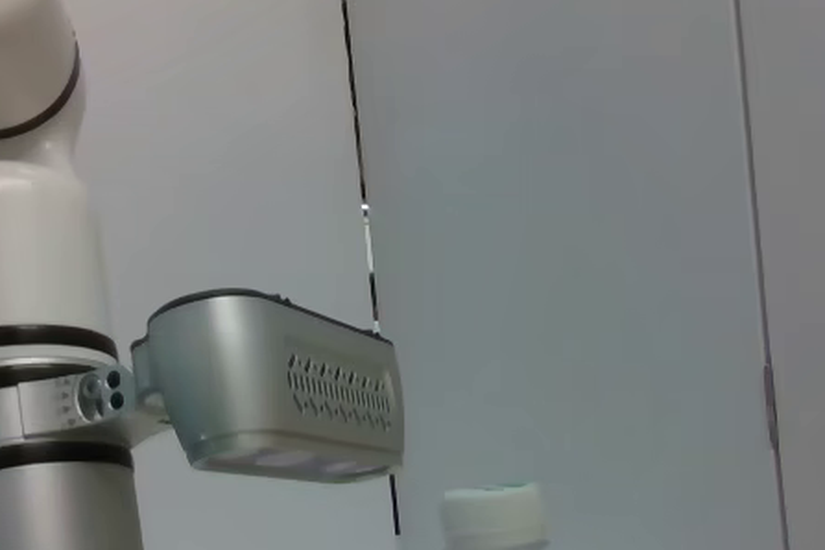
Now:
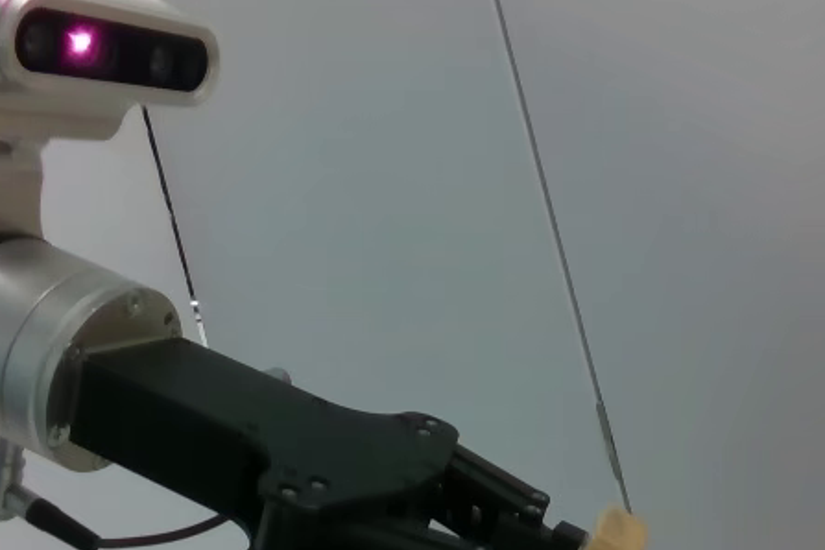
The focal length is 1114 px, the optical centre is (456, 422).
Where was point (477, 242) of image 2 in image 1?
[665, 179]
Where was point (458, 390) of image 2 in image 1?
[619, 331]
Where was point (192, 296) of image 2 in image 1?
[365, 198]
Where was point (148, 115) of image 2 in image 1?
[348, 8]
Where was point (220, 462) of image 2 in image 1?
moved
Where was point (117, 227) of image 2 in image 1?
[302, 119]
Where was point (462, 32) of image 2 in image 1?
out of view
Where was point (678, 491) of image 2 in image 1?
out of view
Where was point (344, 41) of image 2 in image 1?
out of view
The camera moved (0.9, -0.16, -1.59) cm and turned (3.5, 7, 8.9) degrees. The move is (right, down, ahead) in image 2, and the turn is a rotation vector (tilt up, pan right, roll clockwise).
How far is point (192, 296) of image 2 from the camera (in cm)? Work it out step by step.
Same point in image 1: (365, 198)
Lens distortion: small
With the camera's turn undone = (365, 198) rotated by (-3.5, -7, -8.9) degrees = (199, 292)
Shift in x = 199 - 192 = 7 px, too small to triangulate
Estimated depth ≈ 96.8 cm
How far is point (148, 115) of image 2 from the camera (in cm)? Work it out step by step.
Same point in image 1: (348, 8)
Lens distortion: small
With the camera's turn undone = (348, 8) rotated by (-3.5, -7, -8.9) degrees = (154, 107)
Shift in y = 107 - 115 = -8 px, too small to triangulate
Estimated depth ≈ 97.0 cm
